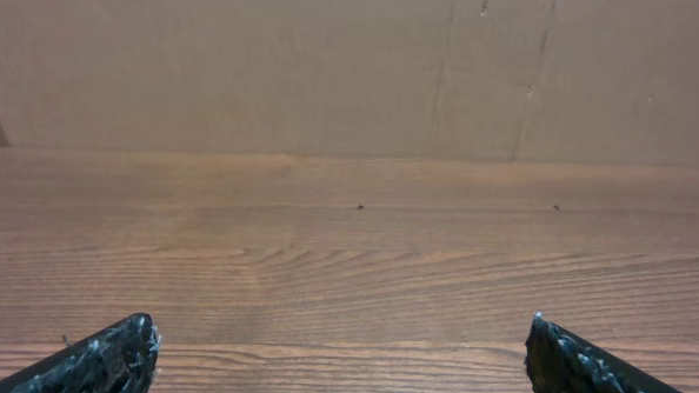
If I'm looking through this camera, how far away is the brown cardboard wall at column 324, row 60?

approximately 56.3 centimeters

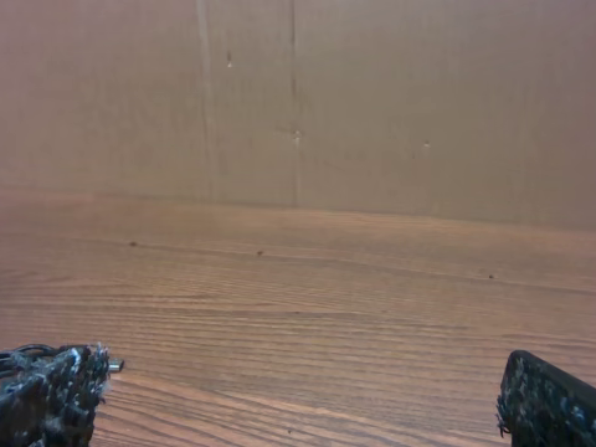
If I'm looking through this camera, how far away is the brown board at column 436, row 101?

approximately 54.9 centimeters

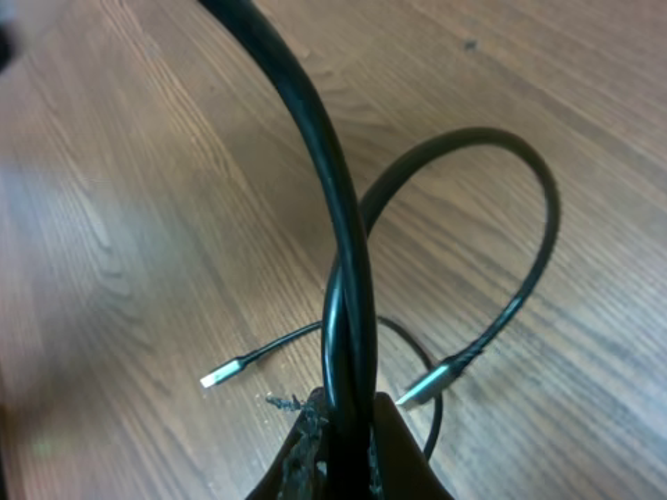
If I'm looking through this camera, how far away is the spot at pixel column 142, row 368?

approximately 41.1 centimeters

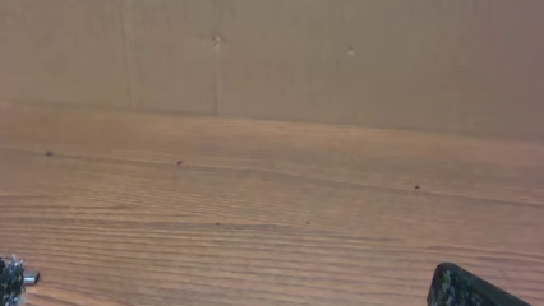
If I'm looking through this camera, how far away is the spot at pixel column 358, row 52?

approximately 58.6 centimeters

